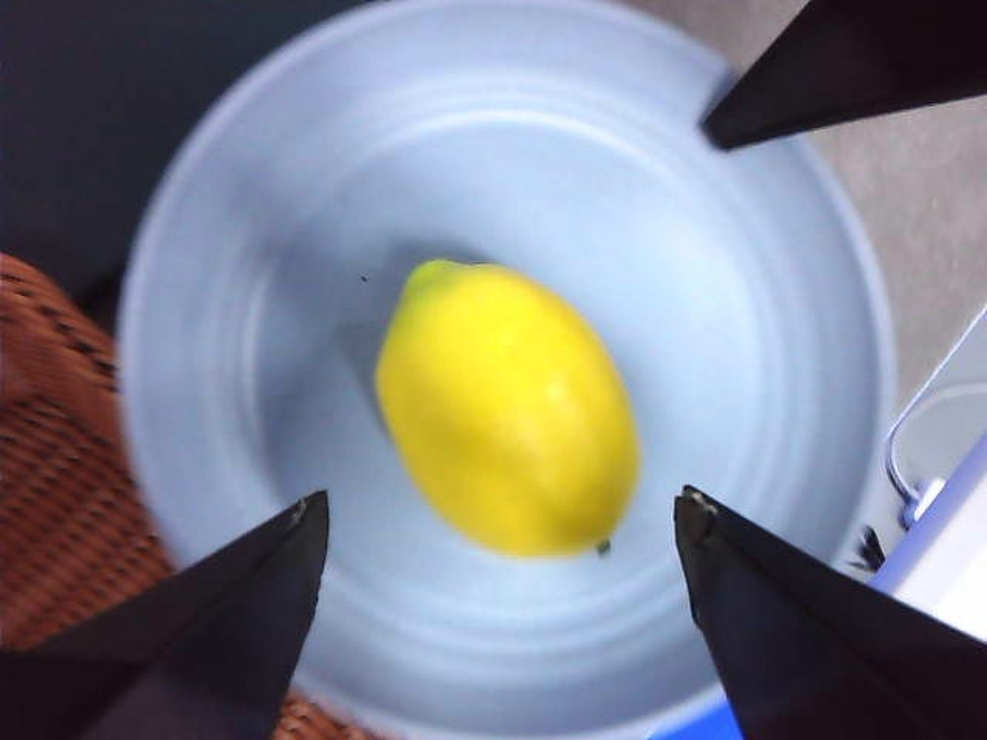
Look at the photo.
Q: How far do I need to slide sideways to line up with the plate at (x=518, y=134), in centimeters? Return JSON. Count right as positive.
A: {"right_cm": 0.5}
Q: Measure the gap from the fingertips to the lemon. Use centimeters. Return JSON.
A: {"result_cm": 6.2}
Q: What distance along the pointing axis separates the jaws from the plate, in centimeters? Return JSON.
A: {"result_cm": 12.5}
